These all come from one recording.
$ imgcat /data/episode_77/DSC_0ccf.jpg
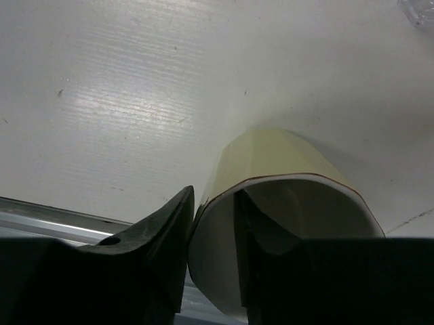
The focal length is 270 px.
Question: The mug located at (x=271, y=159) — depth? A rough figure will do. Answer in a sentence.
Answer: It's roughly 5 inches from the lens.

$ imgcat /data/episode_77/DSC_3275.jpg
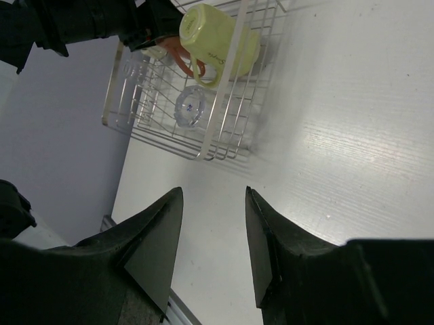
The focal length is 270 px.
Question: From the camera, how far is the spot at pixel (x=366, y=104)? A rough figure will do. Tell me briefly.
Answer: Looks like 13 inches.

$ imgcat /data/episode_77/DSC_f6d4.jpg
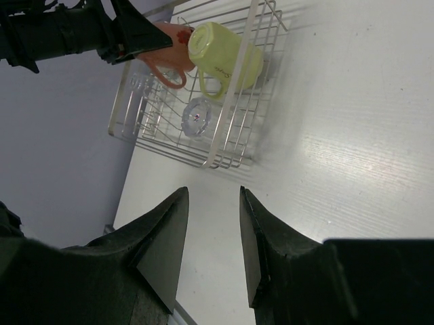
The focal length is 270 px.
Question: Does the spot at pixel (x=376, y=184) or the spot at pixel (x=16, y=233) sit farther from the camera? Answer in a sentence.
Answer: The more distant is the spot at pixel (x=16, y=233).

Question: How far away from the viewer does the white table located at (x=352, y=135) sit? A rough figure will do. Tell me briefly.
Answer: Estimated at 14 inches.

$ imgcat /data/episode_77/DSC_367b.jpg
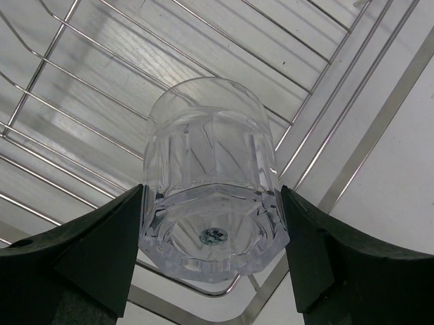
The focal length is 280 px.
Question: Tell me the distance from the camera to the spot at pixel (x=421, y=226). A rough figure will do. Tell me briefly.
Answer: 11 inches, roughly.

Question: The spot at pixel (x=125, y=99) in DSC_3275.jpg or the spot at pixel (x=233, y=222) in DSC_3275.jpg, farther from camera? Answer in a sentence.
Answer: That would be the spot at pixel (x=125, y=99) in DSC_3275.jpg.

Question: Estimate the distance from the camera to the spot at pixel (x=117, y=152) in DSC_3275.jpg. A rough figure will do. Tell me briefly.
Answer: Maybe 32 inches.

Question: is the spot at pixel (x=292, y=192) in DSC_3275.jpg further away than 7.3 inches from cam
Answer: Yes

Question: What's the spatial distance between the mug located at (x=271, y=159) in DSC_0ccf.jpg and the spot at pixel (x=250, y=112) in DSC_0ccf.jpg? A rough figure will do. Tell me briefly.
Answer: Around 3 inches, point to point.

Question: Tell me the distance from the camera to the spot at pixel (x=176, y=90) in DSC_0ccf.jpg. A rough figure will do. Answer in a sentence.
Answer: It's roughly 8 inches from the lens.

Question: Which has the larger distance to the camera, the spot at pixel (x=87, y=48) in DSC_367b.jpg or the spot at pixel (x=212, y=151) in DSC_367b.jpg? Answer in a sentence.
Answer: I think the spot at pixel (x=87, y=48) in DSC_367b.jpg.

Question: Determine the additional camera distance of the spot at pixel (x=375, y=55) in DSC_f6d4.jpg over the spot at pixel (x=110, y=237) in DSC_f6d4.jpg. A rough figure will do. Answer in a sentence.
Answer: It's 11 inches farther away.

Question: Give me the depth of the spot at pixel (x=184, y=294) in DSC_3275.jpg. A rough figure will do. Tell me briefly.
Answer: Approximately 21 inches.

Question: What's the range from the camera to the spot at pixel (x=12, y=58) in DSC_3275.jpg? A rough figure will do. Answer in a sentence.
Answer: Its depth is about 12 inches.

